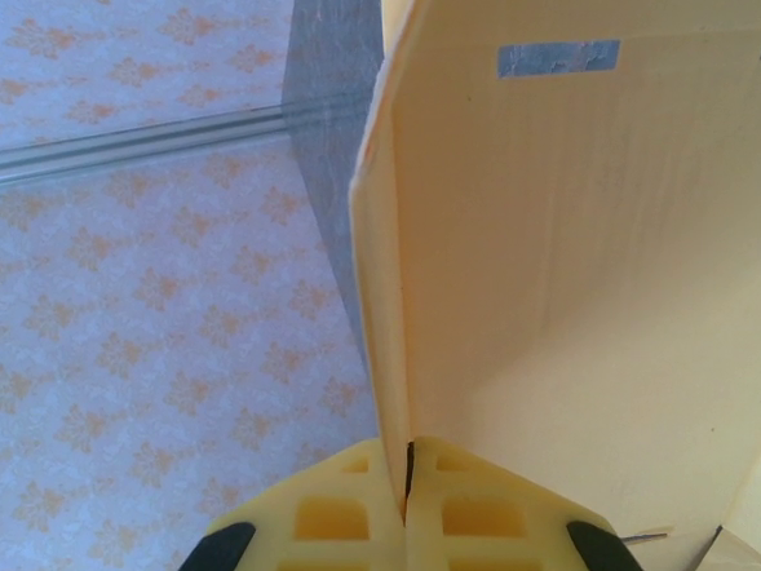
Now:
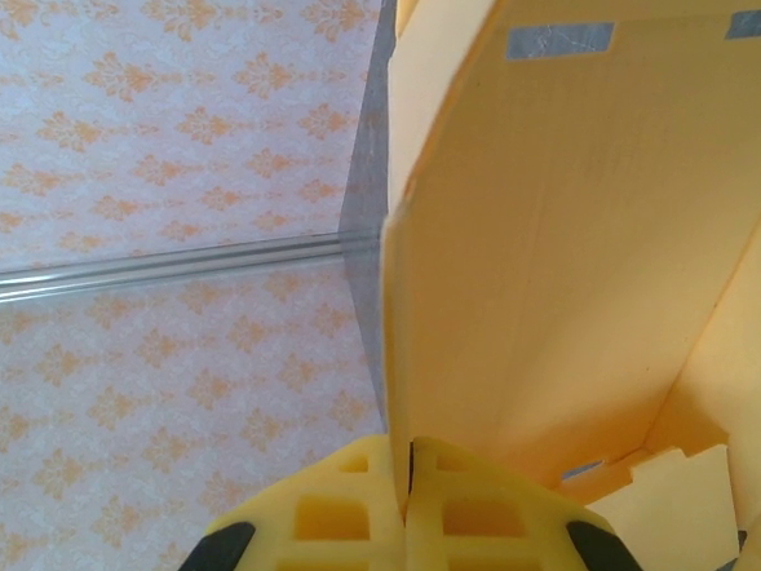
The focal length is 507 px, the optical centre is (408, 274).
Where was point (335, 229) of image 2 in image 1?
[277, 101]
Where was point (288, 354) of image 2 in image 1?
[239, 246]
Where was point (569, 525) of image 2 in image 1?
on the gripper
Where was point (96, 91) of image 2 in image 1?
out of view
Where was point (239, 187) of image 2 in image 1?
[156, 58]
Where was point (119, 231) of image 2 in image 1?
[12, 116]
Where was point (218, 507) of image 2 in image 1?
[187, 405]
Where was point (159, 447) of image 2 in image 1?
[113, 353]
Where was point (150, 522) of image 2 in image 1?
[118, 426]
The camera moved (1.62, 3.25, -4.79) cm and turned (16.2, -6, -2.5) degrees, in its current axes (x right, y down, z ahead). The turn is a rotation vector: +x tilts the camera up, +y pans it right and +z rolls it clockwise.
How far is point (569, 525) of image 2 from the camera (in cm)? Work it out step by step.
Match in image 1: it moves with the camera, so can't triangulate
Estimated depth ≈ 6.2 cm
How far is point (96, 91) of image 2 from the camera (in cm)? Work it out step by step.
Match in image 1: out of view, so can't triangulate
Estimated depth ≈ 44.9 cm
